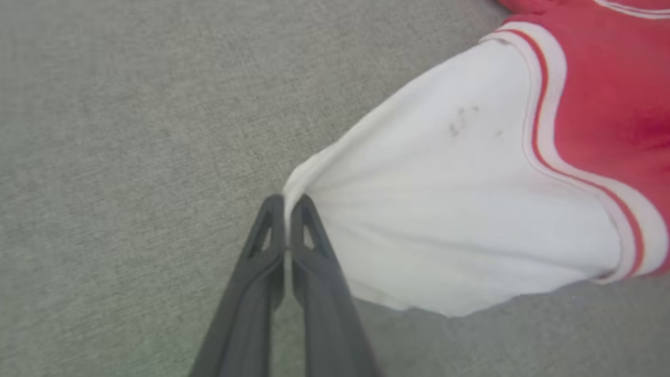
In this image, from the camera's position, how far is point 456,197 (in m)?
0.145

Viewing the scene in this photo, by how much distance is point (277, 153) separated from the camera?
156mm

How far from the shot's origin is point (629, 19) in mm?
191

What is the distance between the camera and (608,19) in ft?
0.613

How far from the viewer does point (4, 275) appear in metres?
0.125

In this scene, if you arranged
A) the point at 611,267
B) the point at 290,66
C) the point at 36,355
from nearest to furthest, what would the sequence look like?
the point at 36,355 < the point at 611,267 < the point at 290,66

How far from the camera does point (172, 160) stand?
0.150m

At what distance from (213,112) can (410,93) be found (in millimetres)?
92

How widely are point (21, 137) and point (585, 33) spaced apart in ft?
0.923

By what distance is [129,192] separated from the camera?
142mm

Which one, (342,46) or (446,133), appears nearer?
(446,133)

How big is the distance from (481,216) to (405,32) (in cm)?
11.2

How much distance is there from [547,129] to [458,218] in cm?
6.3

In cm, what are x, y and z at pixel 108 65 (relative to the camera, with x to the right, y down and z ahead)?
(-12.0, -6.6, 16.7)

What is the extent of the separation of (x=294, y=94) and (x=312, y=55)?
0.089 ft

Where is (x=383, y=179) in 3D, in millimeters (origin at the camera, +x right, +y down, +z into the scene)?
(19, -3, 136)

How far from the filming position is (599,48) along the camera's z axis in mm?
168

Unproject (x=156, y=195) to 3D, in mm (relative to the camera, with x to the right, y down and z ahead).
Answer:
(-79, 3, 143)

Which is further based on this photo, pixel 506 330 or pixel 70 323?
pixel 506 330

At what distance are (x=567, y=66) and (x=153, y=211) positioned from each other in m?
0.199

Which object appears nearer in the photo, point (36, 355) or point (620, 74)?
point (36, 355)

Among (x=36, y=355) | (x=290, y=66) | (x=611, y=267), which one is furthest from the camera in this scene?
(x=290, y=66)

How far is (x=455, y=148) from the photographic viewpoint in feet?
0.485
